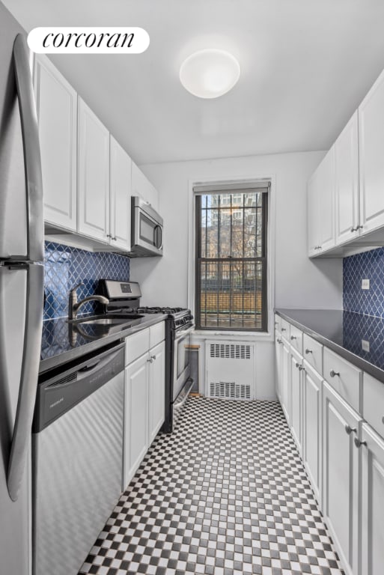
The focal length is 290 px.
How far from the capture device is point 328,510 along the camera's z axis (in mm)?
1248

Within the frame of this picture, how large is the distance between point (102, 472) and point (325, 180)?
245 cm

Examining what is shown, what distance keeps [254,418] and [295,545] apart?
1260 mm

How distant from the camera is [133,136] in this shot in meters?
2.66

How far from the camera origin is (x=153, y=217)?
2752 millimetres

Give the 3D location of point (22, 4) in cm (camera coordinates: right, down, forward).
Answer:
(-83, -138, 140)

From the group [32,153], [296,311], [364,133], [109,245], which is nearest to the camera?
[32,153]

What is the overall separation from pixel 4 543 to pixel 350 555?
3.61 ft

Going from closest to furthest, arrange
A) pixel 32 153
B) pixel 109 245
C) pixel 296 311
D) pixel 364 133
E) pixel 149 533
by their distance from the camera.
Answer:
pixel 32 153 → pixel 149 533 → pixel 364 133 → pixel 109 245 → pixel 296 311

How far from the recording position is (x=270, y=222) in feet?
9.84

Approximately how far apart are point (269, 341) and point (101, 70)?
2.62 metres

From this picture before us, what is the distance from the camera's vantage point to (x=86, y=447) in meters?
1.09

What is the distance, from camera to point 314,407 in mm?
1478

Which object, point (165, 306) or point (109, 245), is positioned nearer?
point (109, 245)

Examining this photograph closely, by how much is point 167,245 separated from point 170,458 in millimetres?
2067

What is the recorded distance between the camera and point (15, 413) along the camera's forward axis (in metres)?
0.67

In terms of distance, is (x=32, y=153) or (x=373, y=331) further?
(x=373, y=331)

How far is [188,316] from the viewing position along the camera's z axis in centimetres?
274

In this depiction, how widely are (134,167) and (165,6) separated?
1145 mm

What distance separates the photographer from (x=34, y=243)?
2.22 ft

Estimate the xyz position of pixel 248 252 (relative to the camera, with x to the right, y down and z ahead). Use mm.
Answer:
(618, -378, 3119)

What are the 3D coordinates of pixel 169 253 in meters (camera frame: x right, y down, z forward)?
(-0.25, -0.38, 3.19)

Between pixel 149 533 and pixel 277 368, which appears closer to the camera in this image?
pixel 149 533
